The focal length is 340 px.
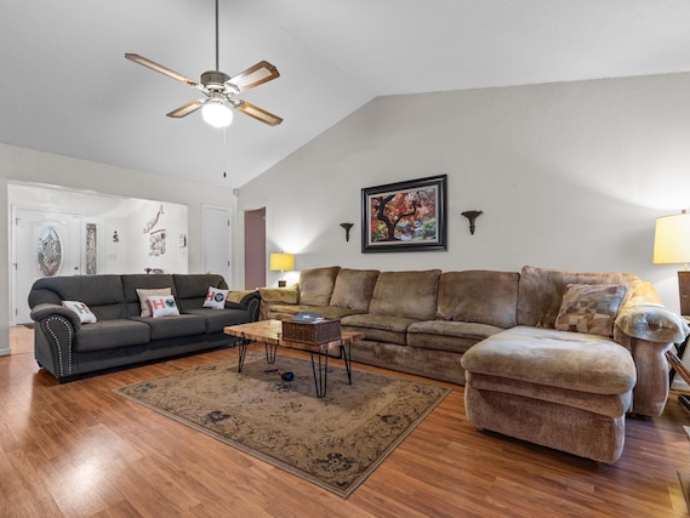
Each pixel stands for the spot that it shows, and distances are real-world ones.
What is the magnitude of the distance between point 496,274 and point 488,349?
156cm

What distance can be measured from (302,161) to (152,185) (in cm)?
225

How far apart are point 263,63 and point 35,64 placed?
2306 millimetres

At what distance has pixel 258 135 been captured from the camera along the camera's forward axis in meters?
4.66

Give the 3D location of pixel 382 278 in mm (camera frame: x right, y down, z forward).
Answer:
(440, 230, 4090)

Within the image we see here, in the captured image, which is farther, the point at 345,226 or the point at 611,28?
the point at 345,226

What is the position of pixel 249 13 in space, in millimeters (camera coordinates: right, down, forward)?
(-795, -2025, 2830)

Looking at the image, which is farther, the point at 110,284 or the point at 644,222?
the point at 110,284

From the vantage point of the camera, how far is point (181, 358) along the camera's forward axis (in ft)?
12.1

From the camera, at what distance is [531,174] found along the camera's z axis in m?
3.44

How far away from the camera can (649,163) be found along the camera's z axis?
294 centimetres

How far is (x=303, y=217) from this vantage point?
526cm

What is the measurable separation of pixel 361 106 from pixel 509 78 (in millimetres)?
1878

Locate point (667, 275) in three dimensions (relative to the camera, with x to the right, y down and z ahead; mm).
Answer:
(2639, 139, 2886)

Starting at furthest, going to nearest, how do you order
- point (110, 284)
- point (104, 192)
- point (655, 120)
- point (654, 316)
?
1. point (104, 192)
2. point (110, 284)
3. point (655, 120)
4. point (654, 316)

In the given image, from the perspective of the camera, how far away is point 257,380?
295 cm

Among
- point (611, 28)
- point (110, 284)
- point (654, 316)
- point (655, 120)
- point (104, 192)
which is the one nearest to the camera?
point (654, 316)

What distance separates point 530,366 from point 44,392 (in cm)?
351

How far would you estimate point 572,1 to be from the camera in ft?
7.20

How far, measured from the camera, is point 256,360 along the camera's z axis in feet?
11.7

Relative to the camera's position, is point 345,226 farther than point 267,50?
Yes

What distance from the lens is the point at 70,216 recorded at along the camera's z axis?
6.27 m

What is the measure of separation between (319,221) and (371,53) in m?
2.36
